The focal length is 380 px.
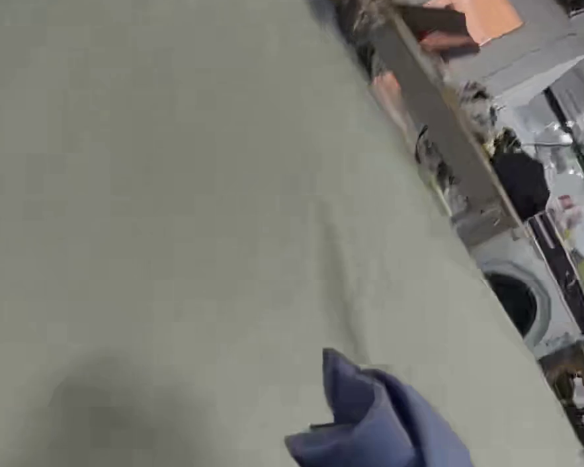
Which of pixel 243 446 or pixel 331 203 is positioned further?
pixel 331 203

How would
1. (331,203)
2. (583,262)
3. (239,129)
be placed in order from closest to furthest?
(239,129)
(331,203)
(583,262)

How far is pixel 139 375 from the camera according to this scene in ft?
0.591

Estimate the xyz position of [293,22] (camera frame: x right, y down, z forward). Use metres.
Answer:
(-0.035, -0.508, 0.855)

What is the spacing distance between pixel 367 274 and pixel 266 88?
0.911 feet

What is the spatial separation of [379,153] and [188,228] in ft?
2.181

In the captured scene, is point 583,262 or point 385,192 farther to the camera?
point 583,262

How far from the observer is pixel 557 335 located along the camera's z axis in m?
1.229

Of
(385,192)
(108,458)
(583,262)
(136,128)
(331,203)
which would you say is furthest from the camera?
(583,262)

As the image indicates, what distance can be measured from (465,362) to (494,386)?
116 mm

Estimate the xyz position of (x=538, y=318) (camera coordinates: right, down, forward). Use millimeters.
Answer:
(984, 319, 1257)

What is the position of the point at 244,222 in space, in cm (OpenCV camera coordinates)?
(-3.9, -0.9, 31.2)

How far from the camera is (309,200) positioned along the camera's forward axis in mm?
422

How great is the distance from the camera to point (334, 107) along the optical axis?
2.411 ft

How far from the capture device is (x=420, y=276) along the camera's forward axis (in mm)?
592

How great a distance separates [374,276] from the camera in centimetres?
44.2

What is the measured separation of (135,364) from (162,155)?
0.516 ft

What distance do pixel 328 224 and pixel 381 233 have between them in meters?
0.154

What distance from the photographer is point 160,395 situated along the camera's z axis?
0.182 m

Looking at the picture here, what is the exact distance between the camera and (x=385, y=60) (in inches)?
47.12

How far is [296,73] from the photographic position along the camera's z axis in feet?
2.099

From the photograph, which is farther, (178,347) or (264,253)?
(264,253)

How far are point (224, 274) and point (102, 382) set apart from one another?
11.7cm
